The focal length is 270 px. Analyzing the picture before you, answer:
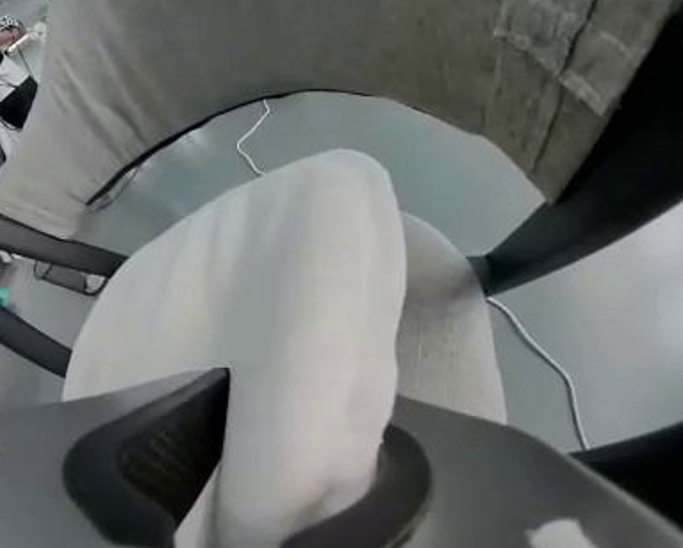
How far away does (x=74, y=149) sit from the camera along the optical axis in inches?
6.94

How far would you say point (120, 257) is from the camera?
295 millimetres

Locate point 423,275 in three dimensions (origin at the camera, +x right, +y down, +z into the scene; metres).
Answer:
(0.064, 0.002, 0.218)

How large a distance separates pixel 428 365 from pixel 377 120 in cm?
93.2

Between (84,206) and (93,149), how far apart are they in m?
0.075

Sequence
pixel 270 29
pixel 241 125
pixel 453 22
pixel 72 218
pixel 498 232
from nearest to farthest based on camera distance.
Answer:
pixel 453 22
pixel 270 29
pixel 72 218
pixel 498 232
pixel 241 125

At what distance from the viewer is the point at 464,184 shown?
743 mm

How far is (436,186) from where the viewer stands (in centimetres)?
75.6

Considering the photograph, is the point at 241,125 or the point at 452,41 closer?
the point at 452,41

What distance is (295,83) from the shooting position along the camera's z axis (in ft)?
0.642

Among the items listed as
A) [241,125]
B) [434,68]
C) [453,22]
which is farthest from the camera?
[241,125]

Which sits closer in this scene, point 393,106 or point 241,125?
point 393,106

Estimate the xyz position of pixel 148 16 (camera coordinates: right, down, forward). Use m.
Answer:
(-0.158, -0.235, 0.136)

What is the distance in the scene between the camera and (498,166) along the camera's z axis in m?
0.743

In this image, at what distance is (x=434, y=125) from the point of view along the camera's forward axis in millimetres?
843

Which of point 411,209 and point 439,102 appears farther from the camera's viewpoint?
point 411,209

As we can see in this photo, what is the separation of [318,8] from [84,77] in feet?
0.807

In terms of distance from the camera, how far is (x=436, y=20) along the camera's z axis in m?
0.099

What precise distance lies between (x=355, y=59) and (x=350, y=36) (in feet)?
0.053

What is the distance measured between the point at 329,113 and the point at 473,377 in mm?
1052

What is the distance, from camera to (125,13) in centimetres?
12.6

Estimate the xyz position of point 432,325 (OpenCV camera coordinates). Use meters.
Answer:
(0.066, 0.037, 0.202)
